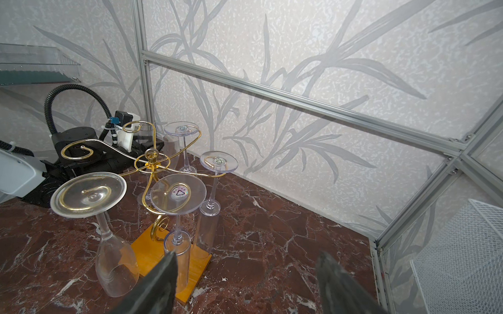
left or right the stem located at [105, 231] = left
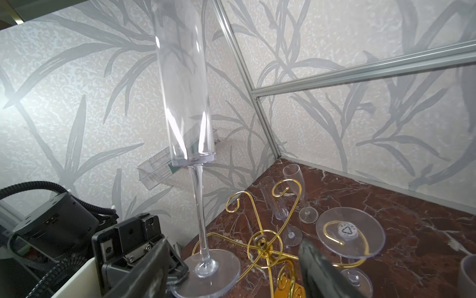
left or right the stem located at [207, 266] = left
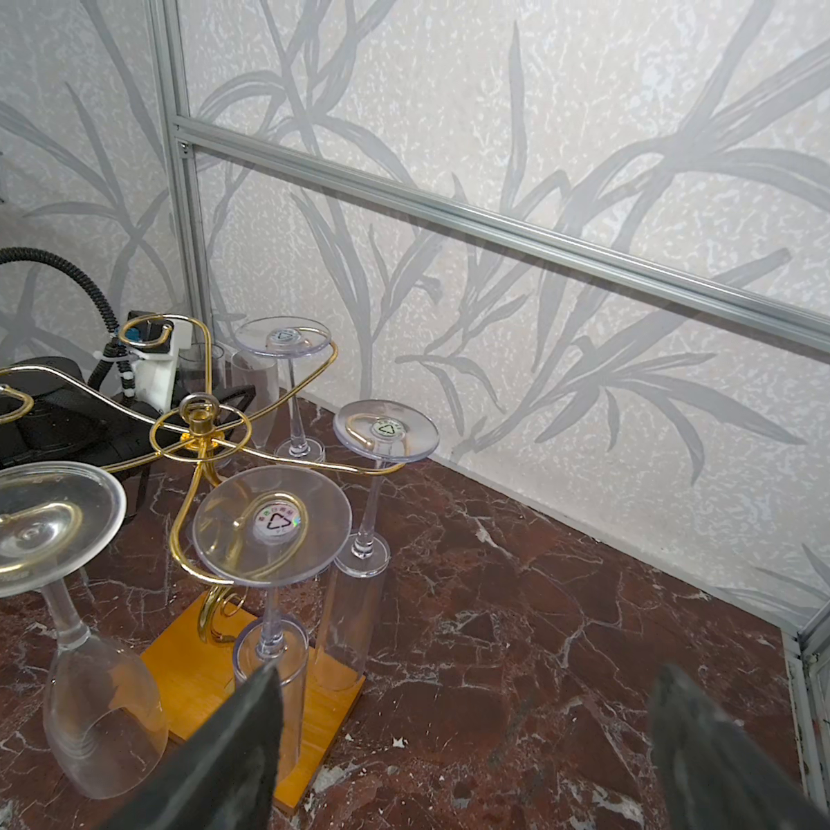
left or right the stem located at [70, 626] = left
